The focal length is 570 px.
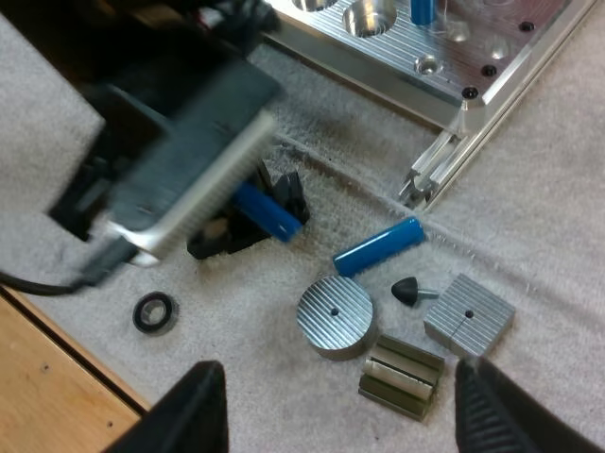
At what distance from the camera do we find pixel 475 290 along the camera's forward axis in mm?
361

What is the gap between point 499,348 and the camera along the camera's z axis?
0.363 metres

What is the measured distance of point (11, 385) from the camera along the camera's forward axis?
41.5 cm

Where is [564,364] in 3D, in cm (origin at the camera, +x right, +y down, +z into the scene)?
(15.6, 7.9, 35.4)

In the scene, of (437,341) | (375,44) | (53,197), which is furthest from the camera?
(53,197)

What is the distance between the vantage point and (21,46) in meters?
0.576

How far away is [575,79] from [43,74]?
1.542 ft

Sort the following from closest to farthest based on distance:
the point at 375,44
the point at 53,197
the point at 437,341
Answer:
the point at 437,341 → the point at 375,44 → the point at 53,197

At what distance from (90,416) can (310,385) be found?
153 mm

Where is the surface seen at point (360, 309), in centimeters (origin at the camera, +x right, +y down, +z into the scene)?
(3.2, 4.7, 36.2)

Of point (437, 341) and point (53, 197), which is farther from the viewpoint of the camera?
point (53, 197)

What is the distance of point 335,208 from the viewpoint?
0.432 meters

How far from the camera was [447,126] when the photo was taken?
0.419m

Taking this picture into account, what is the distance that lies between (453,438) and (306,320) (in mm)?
112

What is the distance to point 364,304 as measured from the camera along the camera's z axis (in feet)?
1.190

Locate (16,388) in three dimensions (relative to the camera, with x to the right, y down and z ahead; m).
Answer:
(-0.209, 0.109, 0.413)

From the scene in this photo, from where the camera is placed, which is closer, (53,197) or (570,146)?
(570,146)

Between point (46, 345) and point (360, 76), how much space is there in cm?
31.2

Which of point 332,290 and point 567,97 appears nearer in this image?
point 332,290

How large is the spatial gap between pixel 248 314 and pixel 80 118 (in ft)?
0.834

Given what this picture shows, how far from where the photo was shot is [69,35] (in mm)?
237

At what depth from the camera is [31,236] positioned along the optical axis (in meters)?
0.470

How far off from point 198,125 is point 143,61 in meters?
0.044
